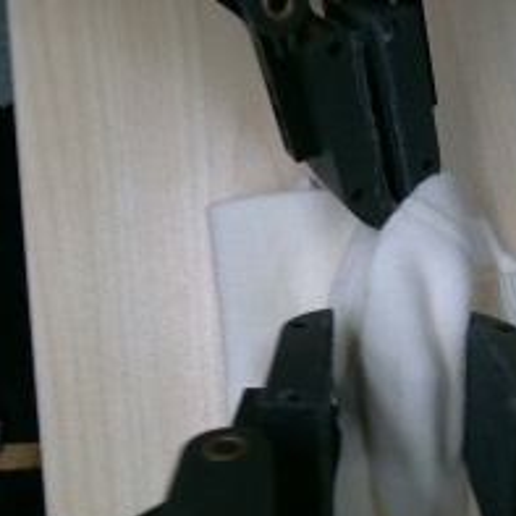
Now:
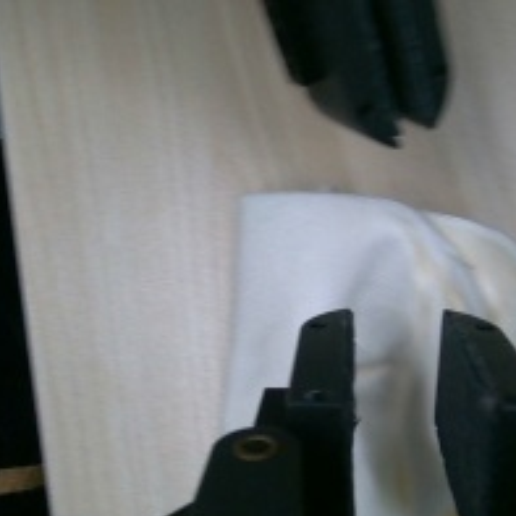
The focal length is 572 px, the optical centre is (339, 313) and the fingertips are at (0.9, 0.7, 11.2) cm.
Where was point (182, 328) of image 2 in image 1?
[194, 314]
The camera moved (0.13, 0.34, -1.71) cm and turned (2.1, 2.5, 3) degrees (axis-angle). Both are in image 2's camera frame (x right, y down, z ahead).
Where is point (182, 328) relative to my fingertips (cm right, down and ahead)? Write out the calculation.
In image 1: (194, 314)
Lens distortion: small
Without the rotation = (194, 314) rotated by (-2.1, -2.5, -3) degrees = (168, 343)
Shift in y = 343 - 328 = 15 px
Pixels from centre = 343 - 313 = 30 px
Depth = (focal length · move down - pixels from centre · move ahead) / shift = (572 · 0.34 - 30 · (-1.71)) / 15 = (194.48 - (-51.3)) / 15 = 245.78 / 15 = 16.4 cm
Right of the camera = (x - centre x) · depth / focal length = (182 - 339) · 16.4 / 572 = -4.5 cm
Down from the camera = (y - centre y) · depth / focal length = (328 - 313) · 16.4 / 572 = 0.4 cm
From the fingertips = (right, down, depth) - fingertips = (-4.5, 0.4, 16.4) - (0.9, 0.7, 11.2) = (-5.4, -0.3, 5.2) cm
If I closed now, would that point be between the fingertips? no
